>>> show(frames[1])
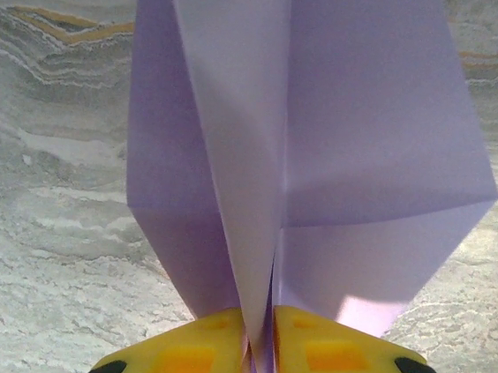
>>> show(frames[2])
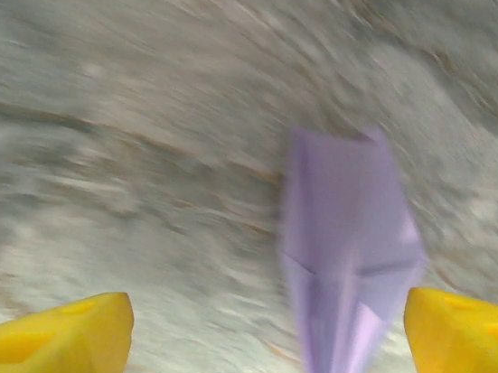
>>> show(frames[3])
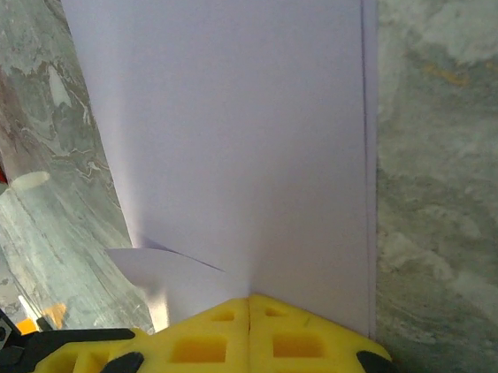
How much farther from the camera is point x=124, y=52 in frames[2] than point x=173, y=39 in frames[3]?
17.5 centimetres.
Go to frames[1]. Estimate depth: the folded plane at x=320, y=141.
9.6 centimetres.
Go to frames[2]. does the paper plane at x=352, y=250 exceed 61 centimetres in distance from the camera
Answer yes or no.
No.
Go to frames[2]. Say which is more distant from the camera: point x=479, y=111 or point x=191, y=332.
Point x=479, y=111.
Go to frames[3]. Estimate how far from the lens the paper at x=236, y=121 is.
7.5 centimetres.
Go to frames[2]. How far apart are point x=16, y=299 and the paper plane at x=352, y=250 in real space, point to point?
22.2 centimetres.
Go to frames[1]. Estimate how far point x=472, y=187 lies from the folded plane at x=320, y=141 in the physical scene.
5.1 centimetres.
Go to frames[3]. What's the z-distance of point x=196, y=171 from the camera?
9.2 centimetres.
